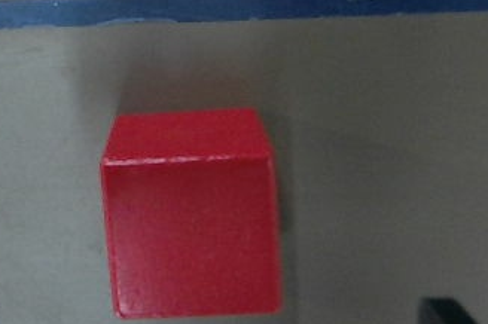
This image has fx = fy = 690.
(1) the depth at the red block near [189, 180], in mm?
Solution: about 187 mm
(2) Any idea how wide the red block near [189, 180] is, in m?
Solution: about 0.047 m
